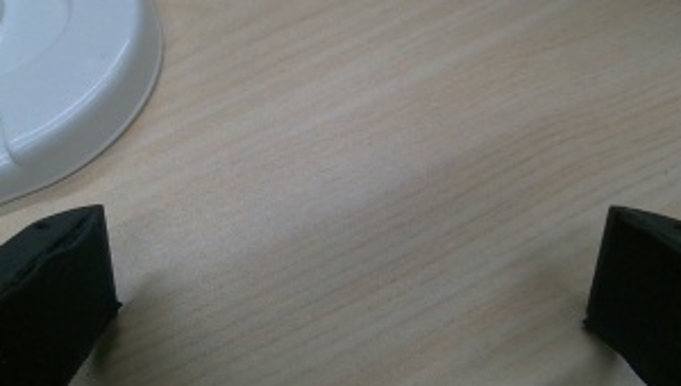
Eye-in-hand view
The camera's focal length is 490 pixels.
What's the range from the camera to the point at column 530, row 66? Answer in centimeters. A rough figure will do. Depth: 13 cm.
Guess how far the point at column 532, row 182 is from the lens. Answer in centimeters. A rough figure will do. About 12 cm.
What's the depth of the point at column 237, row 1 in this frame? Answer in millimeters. It's 137 mm away.
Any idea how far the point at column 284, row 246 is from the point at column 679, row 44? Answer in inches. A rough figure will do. approx 5 in
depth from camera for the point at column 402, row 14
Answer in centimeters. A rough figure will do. The depth is 14 cm.
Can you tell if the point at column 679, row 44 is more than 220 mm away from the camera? No.
